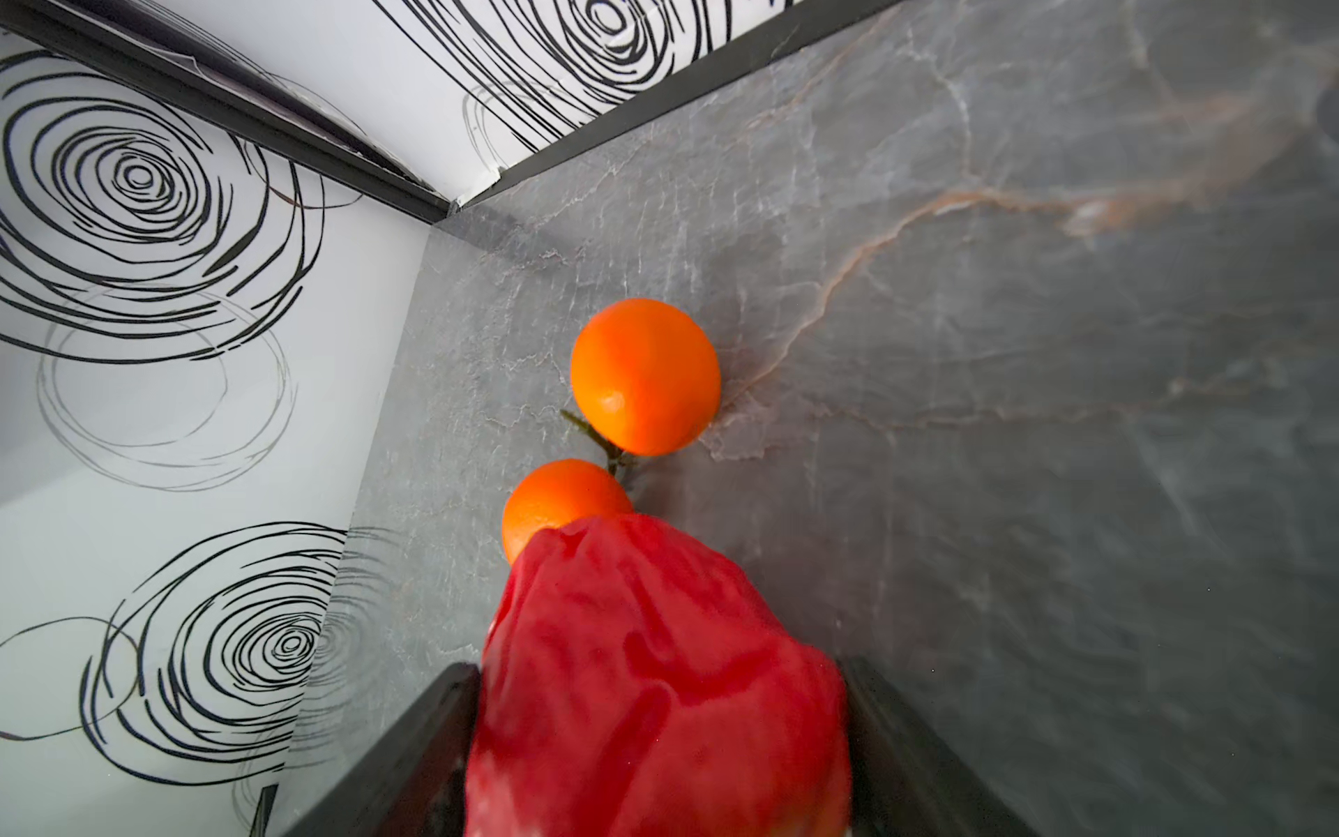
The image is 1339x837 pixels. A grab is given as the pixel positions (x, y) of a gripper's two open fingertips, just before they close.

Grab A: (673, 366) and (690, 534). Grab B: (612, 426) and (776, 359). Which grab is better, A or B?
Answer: B

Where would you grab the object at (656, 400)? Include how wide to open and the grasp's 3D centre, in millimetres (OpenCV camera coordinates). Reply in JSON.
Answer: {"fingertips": [[666, 501], [679, 293]], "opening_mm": 63, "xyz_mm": [5, -7, 144]}

